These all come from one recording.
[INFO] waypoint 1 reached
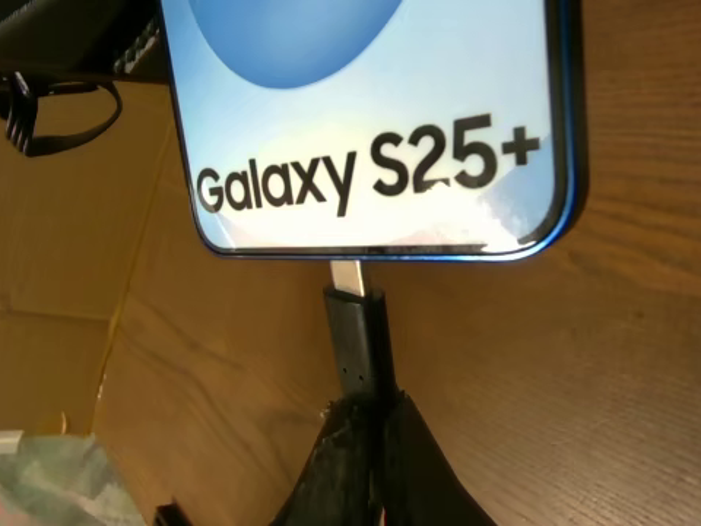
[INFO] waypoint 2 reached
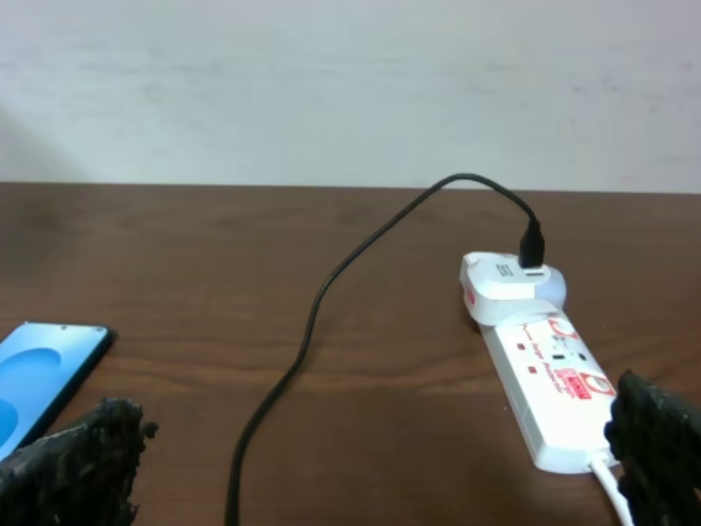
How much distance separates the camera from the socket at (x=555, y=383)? roughly 29.6 cm
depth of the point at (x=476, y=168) roughly 60.9 cm
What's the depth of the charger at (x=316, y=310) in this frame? roughly 38.5 cm
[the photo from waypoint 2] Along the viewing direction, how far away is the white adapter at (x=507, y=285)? roughly 33.7 cm
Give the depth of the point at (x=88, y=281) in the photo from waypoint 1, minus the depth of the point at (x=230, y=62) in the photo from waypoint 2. 27.2 cm
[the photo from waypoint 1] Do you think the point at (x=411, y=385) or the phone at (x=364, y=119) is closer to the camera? the phone at (x=364, y=119)
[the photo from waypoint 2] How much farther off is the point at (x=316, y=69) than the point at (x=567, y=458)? roughly 27.9 cm
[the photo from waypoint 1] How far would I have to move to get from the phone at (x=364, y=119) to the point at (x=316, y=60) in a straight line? roughly 1.2 cm
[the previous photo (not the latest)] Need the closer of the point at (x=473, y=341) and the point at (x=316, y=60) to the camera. the point at (x=316, y=60)
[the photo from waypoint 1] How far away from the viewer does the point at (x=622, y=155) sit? roughly 28.7 cm
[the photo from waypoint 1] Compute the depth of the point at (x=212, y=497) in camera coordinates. roughly 53.3 cm
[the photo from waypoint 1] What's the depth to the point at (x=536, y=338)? roughly 30.4 cm
